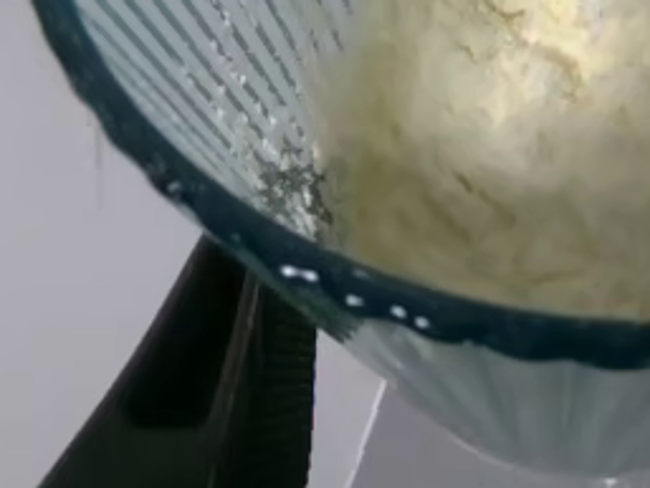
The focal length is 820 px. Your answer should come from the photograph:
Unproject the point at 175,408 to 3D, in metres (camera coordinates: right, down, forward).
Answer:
(-0.015, 0.017, 0.092)

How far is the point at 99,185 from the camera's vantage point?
1.866 ft

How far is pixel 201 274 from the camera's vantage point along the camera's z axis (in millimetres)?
102

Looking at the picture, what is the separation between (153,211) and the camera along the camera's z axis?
1.919 ft

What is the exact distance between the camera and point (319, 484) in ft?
2.881

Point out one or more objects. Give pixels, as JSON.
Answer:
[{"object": "cup", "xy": [545, 393]}]

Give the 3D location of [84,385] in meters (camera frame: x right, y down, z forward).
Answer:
(-0.175, 0.106, 0.674)

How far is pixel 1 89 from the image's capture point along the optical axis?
1.719 feet

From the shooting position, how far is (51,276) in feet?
1.985

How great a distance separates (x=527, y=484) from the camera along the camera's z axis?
499 mm

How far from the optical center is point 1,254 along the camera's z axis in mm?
587
